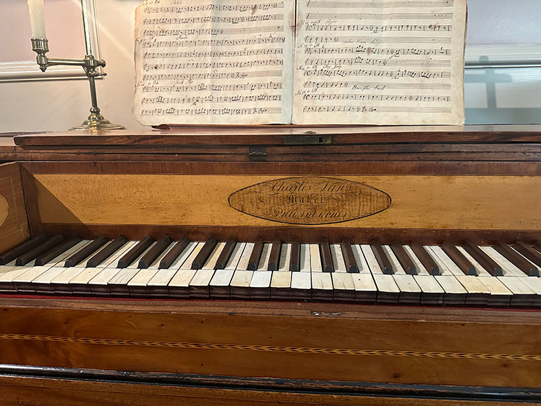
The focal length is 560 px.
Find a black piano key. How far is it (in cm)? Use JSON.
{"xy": [39, 250], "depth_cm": 68.2}
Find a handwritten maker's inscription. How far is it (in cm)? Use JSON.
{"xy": [309, 200], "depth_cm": 69.1}
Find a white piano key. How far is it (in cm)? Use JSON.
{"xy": [91, 271], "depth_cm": 63.3}
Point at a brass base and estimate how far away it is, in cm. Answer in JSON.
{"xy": [97, 124], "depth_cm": 90.3}
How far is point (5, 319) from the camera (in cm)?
61.3
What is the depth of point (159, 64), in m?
0.782
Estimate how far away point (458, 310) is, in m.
0.573
